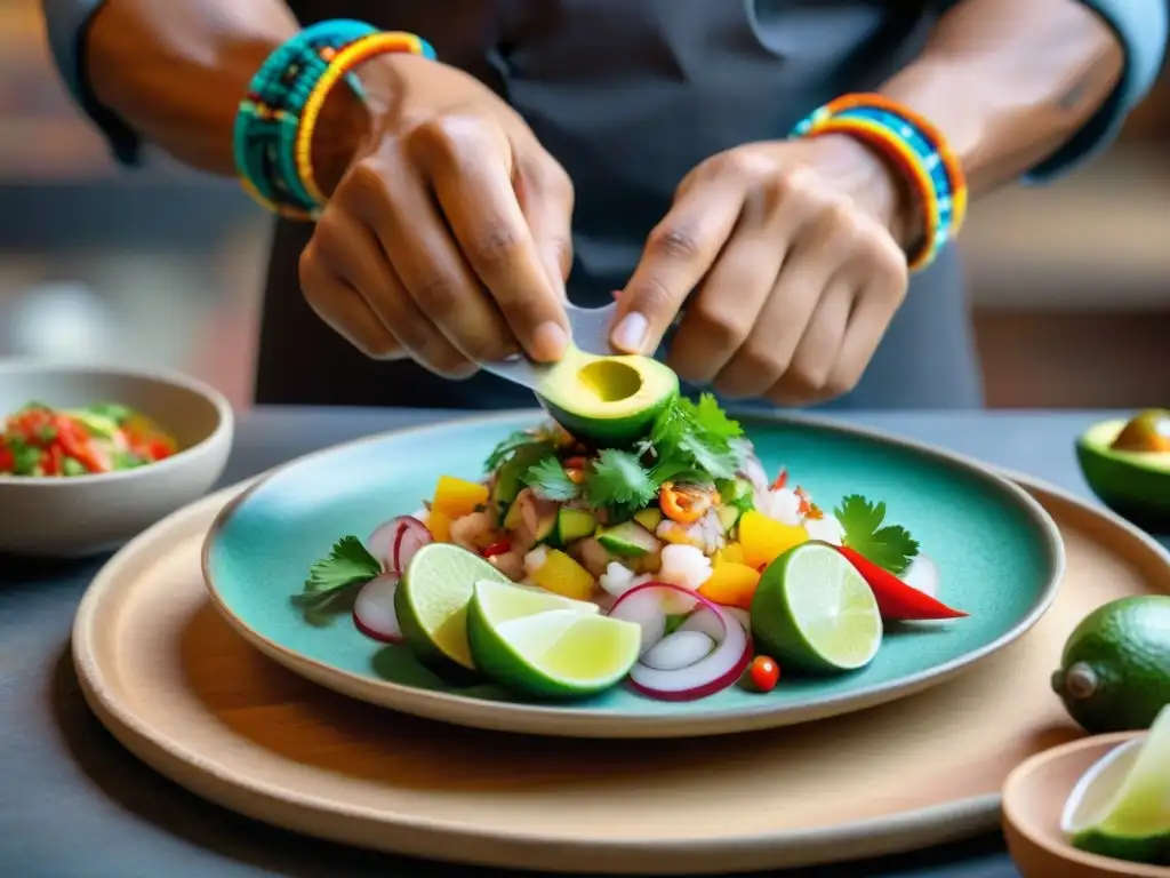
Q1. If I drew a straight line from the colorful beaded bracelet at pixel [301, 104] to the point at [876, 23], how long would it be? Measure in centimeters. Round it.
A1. About 29cm.

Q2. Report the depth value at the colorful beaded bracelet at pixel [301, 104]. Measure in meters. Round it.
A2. About 0.83m.

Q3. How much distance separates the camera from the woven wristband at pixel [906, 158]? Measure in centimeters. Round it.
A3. About 83cm.

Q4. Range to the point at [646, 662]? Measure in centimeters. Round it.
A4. About 66cm.

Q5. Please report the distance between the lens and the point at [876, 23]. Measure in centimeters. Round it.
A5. About 99cm.

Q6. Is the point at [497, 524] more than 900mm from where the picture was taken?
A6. No.

